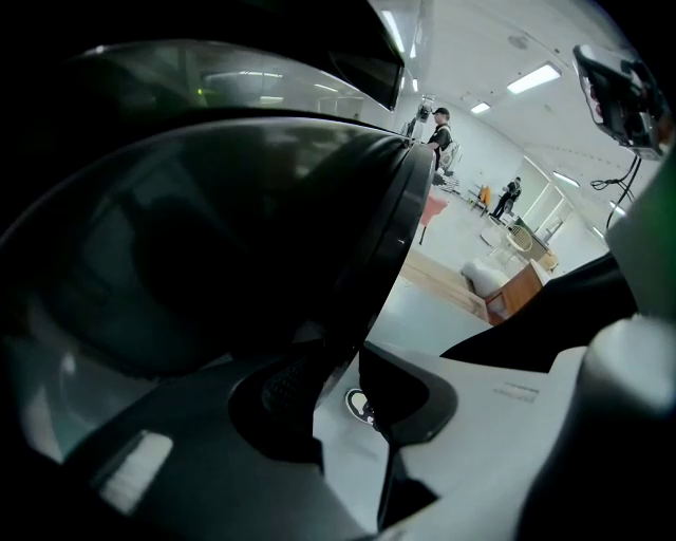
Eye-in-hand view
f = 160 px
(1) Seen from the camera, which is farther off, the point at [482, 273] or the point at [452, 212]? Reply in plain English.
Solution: The point at [452, 212] is the more distant one.
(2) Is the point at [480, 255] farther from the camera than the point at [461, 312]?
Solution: Yes.
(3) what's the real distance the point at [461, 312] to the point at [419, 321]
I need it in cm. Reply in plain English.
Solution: Around 36.8 cm, point to point.
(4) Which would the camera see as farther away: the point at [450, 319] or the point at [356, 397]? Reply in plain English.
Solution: The farther one is the point at [450, 319].
